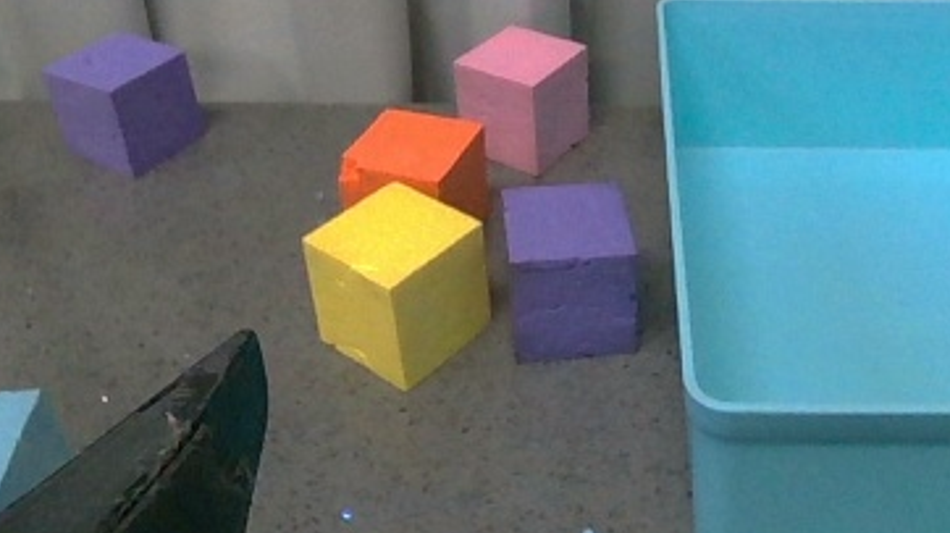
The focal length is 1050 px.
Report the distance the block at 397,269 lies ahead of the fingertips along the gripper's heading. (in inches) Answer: ~11.1 inches
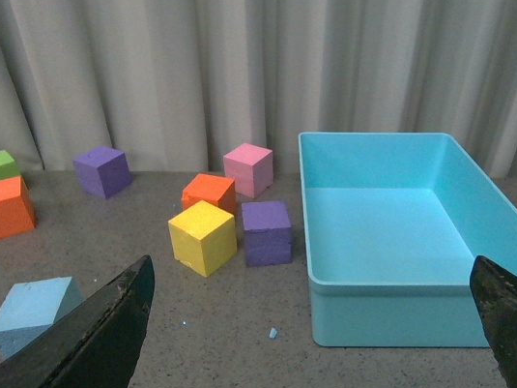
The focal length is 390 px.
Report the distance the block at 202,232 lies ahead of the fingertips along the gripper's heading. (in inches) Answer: ~11.1 inches
